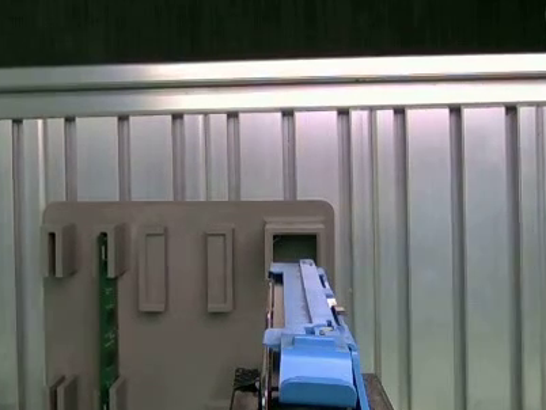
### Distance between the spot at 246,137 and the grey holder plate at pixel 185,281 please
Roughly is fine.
Around 11 cm.

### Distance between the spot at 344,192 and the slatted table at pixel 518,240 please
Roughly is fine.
Around 13 cm.

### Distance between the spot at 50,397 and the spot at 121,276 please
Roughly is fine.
Around 9 cm.

